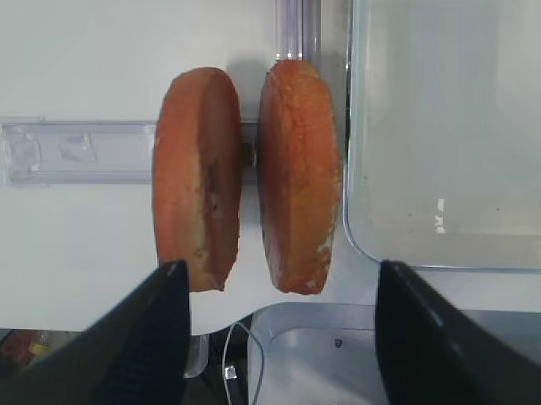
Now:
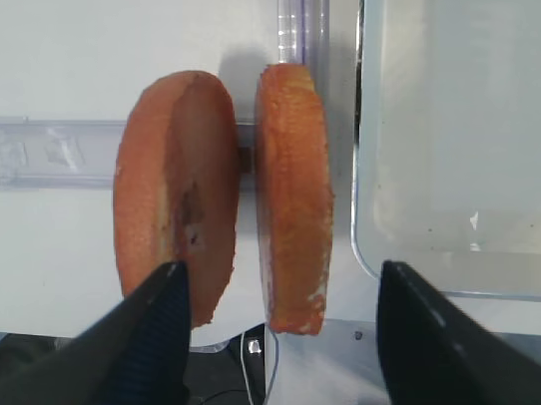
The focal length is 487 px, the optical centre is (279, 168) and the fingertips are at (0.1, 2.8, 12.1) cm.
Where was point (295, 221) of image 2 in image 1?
[309, 179]
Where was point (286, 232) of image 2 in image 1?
[302, 188]
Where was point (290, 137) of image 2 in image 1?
[304, 110]
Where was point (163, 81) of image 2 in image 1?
[189, 72]
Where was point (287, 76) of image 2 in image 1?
[297, 66]
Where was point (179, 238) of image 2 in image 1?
[206, 201]
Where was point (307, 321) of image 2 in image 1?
[314, 276]
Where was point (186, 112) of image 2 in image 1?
[210, 98]
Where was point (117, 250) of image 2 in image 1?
[154, 211]
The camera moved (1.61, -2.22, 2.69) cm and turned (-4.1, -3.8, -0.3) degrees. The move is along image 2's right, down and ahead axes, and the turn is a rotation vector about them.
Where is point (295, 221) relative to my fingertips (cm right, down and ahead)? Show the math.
Match in image 1: (309, 179)
Lens distortion: small
With the camera's turn undone = (309, 179) rotated by (4.1, 3.8, 0.3) degrees = (342, 144)
Parallax in y = 144 - 221 = -77 px
Pixels from centre = 144 - 168 = -24 px
Depth = (focal length × move down - pixels from centre × move ahead) / parallax = (487 × (-2.22) - (-24) × 2.69) / (-77) = (-1081.14 - (-64.56)) / (-77) = -1016.58 / (-77) = 13.2 cm
Right of the camera = (x - centre x) × depth / focal length = (295 - 279) × 13.2 / 487 = 0.4 cm
Down from the camera = (y - centre y) × depth / focal length = (221 - 168) × 13.2 / 487 = 1.4 cm
From the fingertips = (right, down, depth) - fingertips = (0.4, 1.4, 13.2) - (0.1, 2.8, 12.1) = (0.3, -1.4, 1.1) cm
If I closed now, would that point be between the fingertips? no
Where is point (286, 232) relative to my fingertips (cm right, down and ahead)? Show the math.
Match in image 1: (302, 188)
Lens distortion: small
With the camera's turn undone = (302, 188) rotated by (4.1, 3.8, 0.3) degrees = (335, 153)
Parallax in y = 153 - 232 = -79 px
Pixels from centre = 153 - 168 = -15 px
Depth = (focal length × move down - pixels from centre × move ahead) / parallax = (487 × (-2.22) - (-15) × 2.69) / (-79) = (-1081.14 - (-40.35)) / (-79) = -1040.79 / (-79) = 13.2 cm
Right of the camera = (x - centre x) × depth / focal length = (286 - 279) × 13.2 / 487 = 0.2 cm
Down from the camera = (y - centre y) × depth / focal length = (232 - 168) × 13.2 / 487 = 1.7 cm
From the fingertips = (right, down, depth) - fingertips = (0.2, 1.7, 13.2) - (0.1, 2.8, 12.1) = (0.1, -1.1, 1.1) cm
If I closed now, would that point be between the fingertips? maybe
